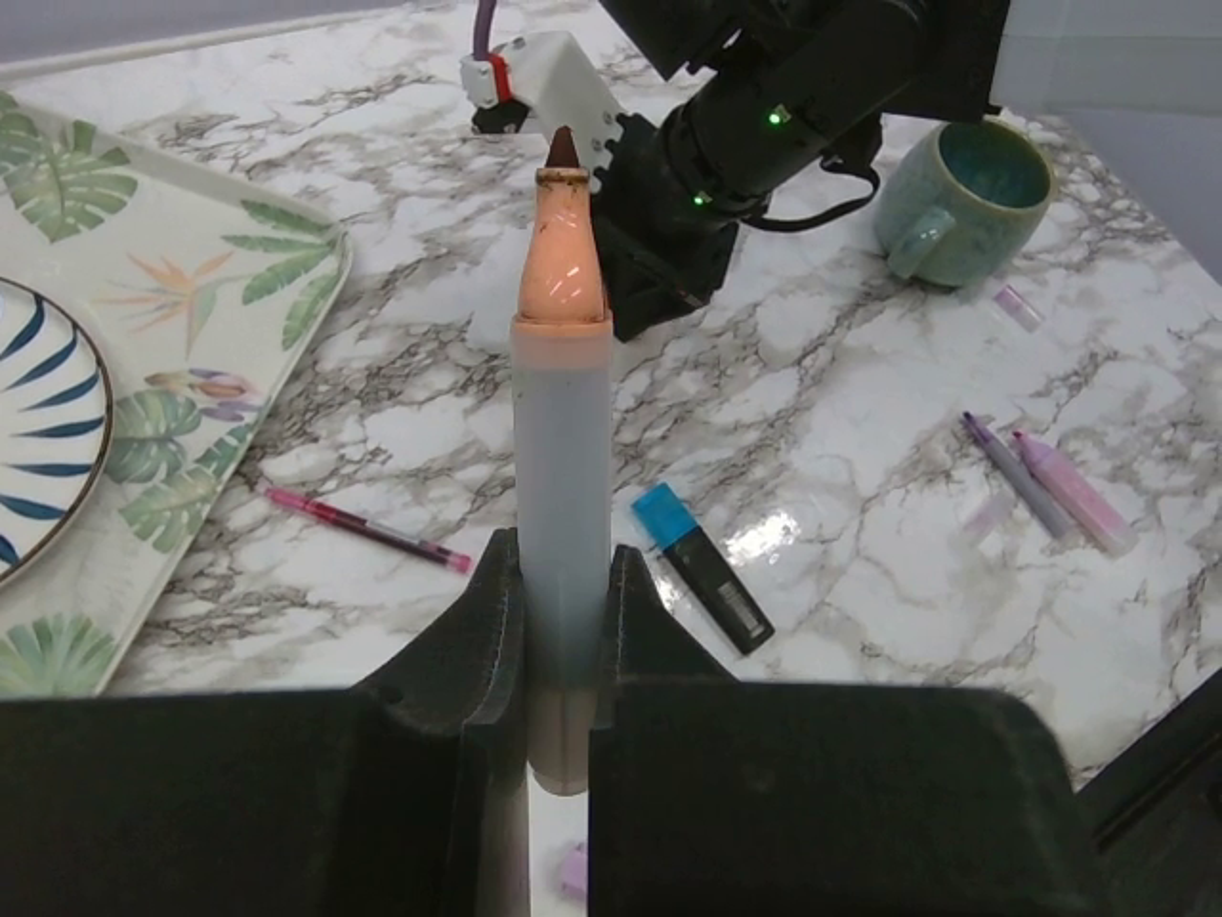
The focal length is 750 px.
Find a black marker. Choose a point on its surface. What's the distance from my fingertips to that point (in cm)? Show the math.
Where the fingertips would meet: at (584, 562), depth ≈ 14.9 cm
Black marker: at (673, 526), depth ≈ 42.2 cm
Ahead = object depth - fingertip depth = 42.2 - 14.9 = 27.3 cm
Right of the fingertips ≈ 3.8 cm
Down from the fingertips ≈ 1.4 cm
Straight-line distance = √(ahead² + right² + down²) = √(27.3² + 3.8² + 1.4²) = 27.6 cm
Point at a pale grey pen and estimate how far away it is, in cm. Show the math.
Pixel: (1028, 488)
Edges: (965, 413), (1065, 533)
Size in pixels = √((1065 - 965)² + (533 - 413)²) = 156 px
Real size ≈ 10.0 cm
Depth = focal length · real size / size in pixels = 750 · 10.0 / 156 = 48.1 cm
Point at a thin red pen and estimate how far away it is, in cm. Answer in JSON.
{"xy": [430, 553], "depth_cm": 39.9}
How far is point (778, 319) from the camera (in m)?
0.520
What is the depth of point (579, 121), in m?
0.369
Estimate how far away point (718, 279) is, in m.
0.408
